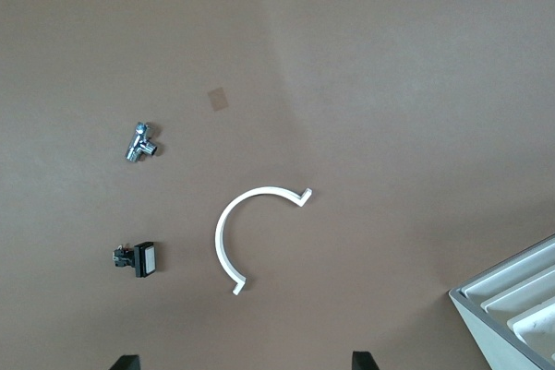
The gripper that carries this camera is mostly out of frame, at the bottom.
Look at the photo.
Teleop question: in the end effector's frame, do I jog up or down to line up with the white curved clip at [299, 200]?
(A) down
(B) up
(B)

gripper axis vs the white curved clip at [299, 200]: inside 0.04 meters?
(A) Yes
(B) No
(B)

